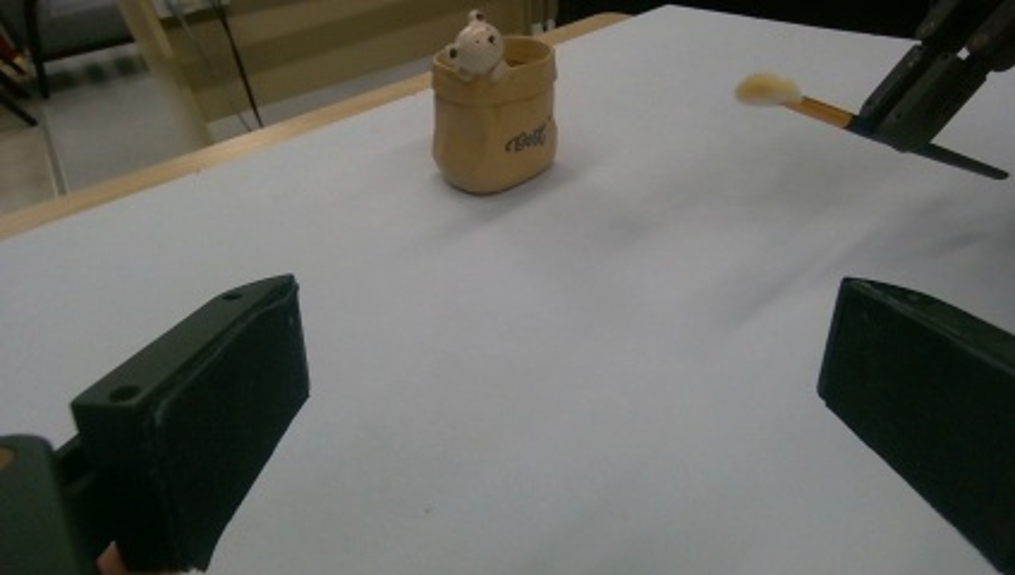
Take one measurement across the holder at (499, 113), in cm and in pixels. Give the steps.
True span ≈ 7.5 cm
Edges: (434, 101), (554, 101)
Span in pixels = 554 - 434 = 120 px
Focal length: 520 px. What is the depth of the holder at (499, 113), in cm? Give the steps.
Depth = focal length · true span / span in pixels = 520 · 7.5 / 120 = 32.5 cm
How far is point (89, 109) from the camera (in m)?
2.631
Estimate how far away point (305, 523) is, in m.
0.183
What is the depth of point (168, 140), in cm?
224.8
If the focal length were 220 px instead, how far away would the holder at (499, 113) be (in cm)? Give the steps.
Depth = focal length · true span / span in pixels = 220 · 7.5 / 120 = 13.8 cm
